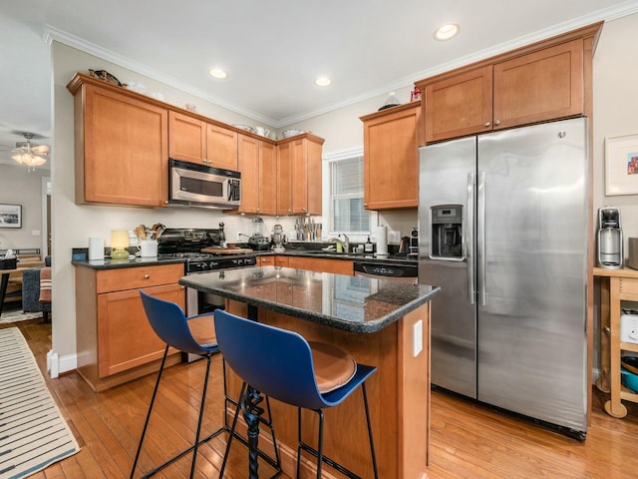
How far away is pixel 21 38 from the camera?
2602 millimetres

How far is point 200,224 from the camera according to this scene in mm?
3609

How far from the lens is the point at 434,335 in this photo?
2.25 m

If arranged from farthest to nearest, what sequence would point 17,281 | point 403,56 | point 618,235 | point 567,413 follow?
point 17,281 → point 403,56 → point 618,235 → point 567,413

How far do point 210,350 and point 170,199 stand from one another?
7.20 feet

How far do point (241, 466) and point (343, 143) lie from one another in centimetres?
347

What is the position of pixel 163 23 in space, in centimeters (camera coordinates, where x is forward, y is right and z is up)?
(241, -126, 176)

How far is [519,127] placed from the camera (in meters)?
1.96

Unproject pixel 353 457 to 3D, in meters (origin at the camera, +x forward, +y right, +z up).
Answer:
(1.28, 0.15, -0.94)

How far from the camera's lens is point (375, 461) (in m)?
1.11

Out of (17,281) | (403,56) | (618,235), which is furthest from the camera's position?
(17,281)

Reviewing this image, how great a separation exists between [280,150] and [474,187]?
275 cm

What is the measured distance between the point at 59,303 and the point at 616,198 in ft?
15.3

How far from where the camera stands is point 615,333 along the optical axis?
76.6 inches

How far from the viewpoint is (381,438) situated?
1197 millimetres

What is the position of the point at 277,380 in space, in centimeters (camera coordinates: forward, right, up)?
(85, -12, -41)

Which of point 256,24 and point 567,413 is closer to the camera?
point 567,413

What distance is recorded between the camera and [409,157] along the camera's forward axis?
9.48 feet

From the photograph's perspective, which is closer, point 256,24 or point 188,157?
point 256,24

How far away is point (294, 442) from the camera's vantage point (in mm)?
1498

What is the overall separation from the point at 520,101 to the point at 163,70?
3312mm

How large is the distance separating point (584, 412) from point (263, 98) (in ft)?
13.7
